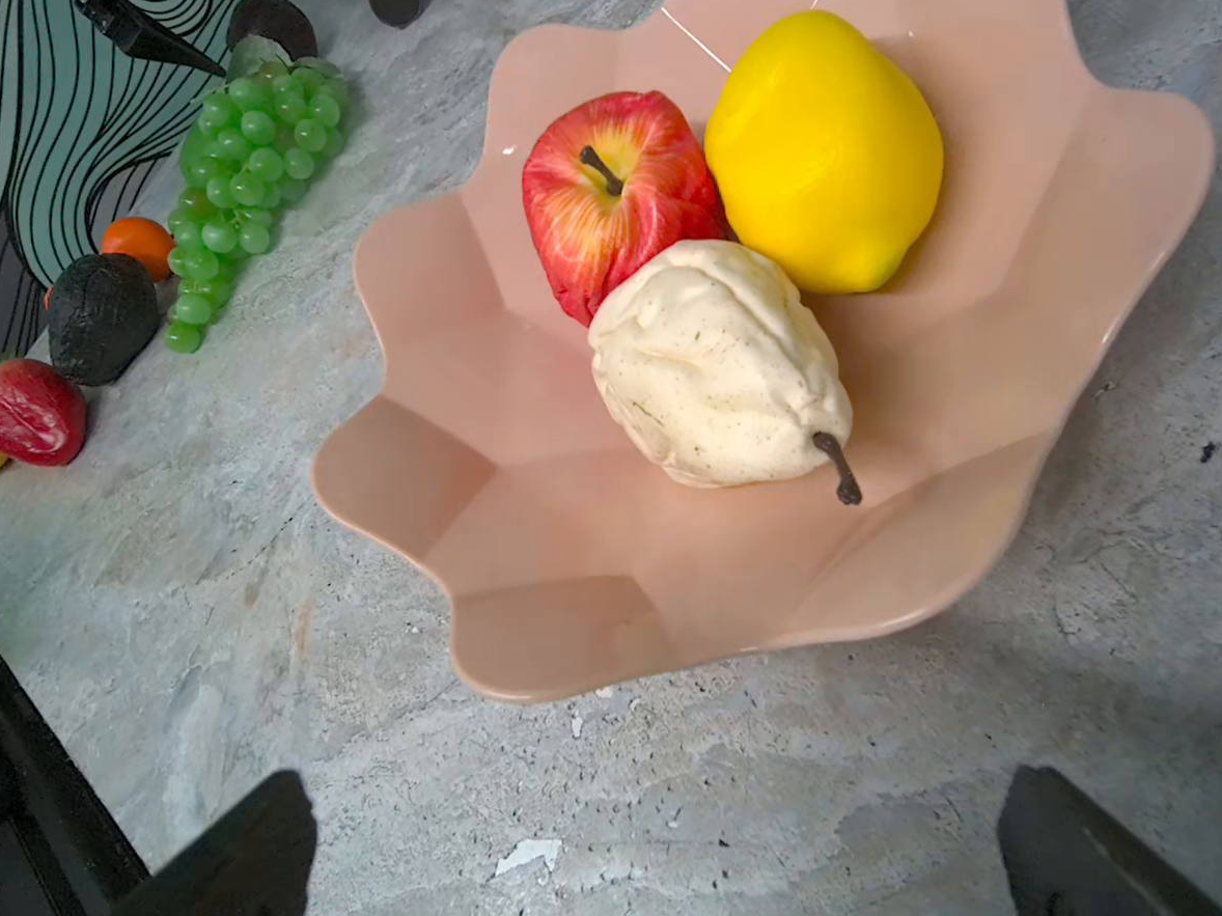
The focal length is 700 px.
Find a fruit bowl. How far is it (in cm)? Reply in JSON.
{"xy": [600, 571], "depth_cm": 19.8}
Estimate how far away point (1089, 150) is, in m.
0.165
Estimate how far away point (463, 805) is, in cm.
22.2
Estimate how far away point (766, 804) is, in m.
0.183
